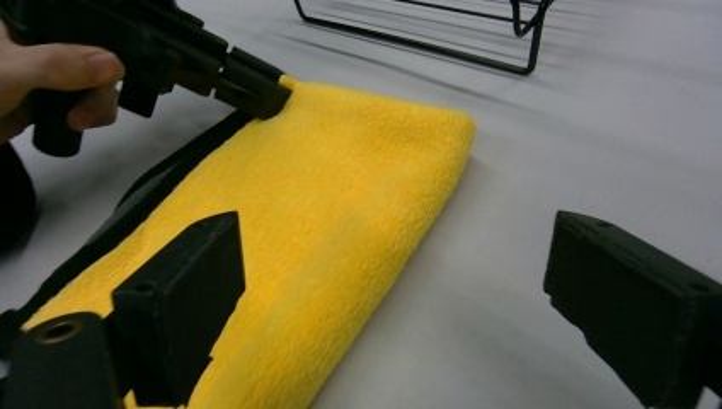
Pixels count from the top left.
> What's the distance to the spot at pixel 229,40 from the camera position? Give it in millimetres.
Approximately 329 mm
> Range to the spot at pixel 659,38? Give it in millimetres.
Approximately 207 mm
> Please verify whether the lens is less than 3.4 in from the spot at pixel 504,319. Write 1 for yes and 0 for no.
0
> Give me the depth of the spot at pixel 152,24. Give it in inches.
Approximately 8.1 in
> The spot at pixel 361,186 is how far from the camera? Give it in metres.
Approximately 0.171 m
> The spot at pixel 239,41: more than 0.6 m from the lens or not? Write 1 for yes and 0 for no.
0
